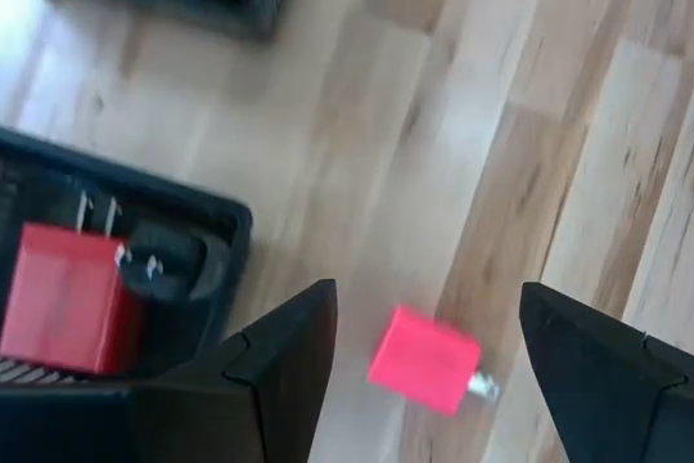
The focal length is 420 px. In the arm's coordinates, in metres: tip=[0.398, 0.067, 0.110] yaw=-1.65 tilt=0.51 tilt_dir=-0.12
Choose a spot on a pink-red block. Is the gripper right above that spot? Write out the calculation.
Pink-red block: at (424, 360)
Where the gripper would land: (412, 305)
Gap right in the image ≈ 0.003 m
Gap up in the image ≈ -0.022 m
Image right, in the arm's axes = (cos(yaw), sin(yaw)) = (cos(-1.65), sin(-1.65)) = (-0.079, -0.997)
Image up, in the arm's axes = (-sin(yaw), cos(yaw)) = (0.997, -0.079)
Move = gap right × image right + gap up × image up = 0.003 × (-0.079, -0.997) + (-0.022) × (0.997, -0.079) = (-0.022, -0.001) m
Target = tip + move = (0.398, 0.067) + (-0.022, -0.001) = (0.376, 0.066) m
Length of the move = √((-0.022)² + (-0.001)²) = 0.022 m
Lined up (within 0.02 m)? 0.022 ≥ 0.02, so no
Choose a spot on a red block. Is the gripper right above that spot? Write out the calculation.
Red block: at (64, 313)
Where the gripper would land: (412, 305)
Gap right in the image ≈ -0.146 m
Gap up in the image ≈ -0.003 m
Image right, in the arm's axes = (cos(yaw), sin(yaw)) = (cos(-1.65), sin(-1.65)) = (-0.079, -0.997)
Image up, in the arm's axes = (-sin(yaw), cos(yaw)) = (0.997, -0.079)
Move = gap right × image right + gap up × image up = -0.146 × (-0.079, -0.997) + (-0.003) × (0.997, -0.079) = (0.009, 0.146) m
Target = tip + move = (0.398, 0.067) + (0.009, 0.146) = (0.407, 0.213) m
Length of the move = √(0.009² + 0.146²) = 0.146 m
Lined up (within 0.02 m)? 0.146 ≥ 0.02, so no
